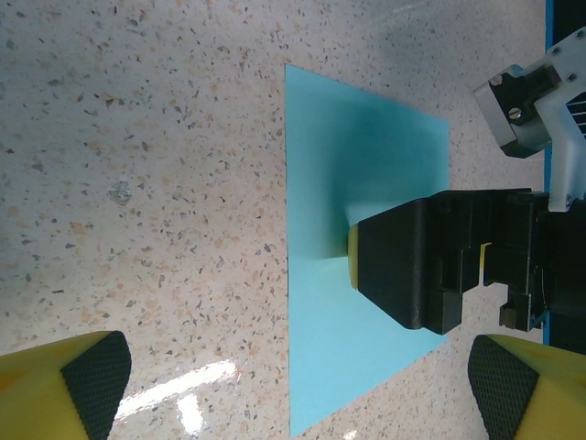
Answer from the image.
Operator: Would you say point (x=110, y=335) or point (x=257, y=135) is farther from the camera?
Robot: Point (x=257, y=135) is the farther one.
Operator: Would you say point (x=342, y=370) or point (x=514, y=177) is farther from the camera?
Robot: Point (x=514, y=177) is the farther one.
Operator: Would you say point (x=505, y=409) or point (x=296, y=284) is farther from the camera?
Robot: Point (x=296, y=284) is the farther one.
Operator: How far off is point (x=447, y=245) from whoever took this picture? Answer in centimetres.
Robot: About 15.8 cm.
Operator: What's the distance between point (x=110, y=335) and point (x=447, y=245)? Answer in centimetres.
Robot: approx 13.5 cm
